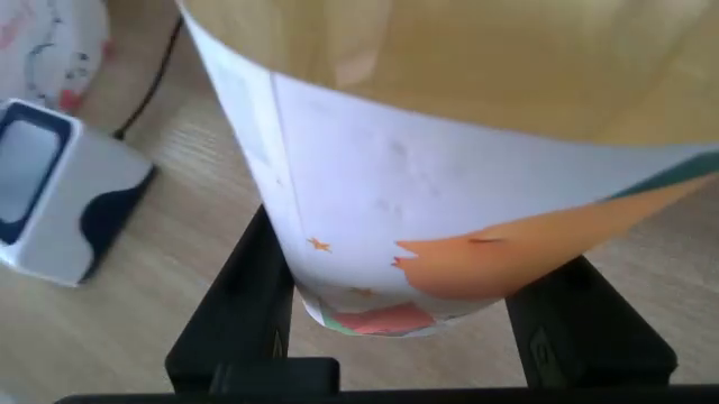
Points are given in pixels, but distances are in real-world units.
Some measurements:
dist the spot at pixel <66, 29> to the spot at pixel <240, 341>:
39.1 centimetres
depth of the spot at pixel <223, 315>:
7.7 centimetres
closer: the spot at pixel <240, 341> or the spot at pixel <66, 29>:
The spot at pixel <240, 341>
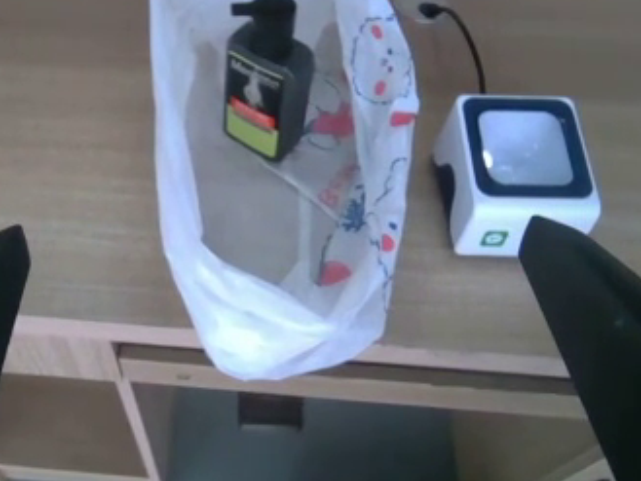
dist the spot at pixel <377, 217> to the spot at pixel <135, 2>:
37.2 centimetres
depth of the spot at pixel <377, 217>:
42.2 centimetres
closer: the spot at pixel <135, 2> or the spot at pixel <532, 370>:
The spot at pixel <532, 370>
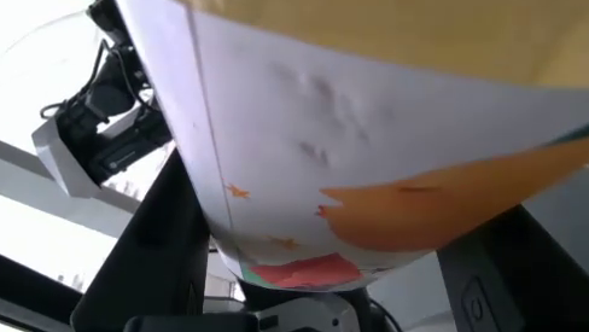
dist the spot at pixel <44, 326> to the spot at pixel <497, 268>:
28.4 centimetres
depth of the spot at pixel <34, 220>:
134.0 centimetres
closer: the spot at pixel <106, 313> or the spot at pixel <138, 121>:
The spot at pixel <106, 313>
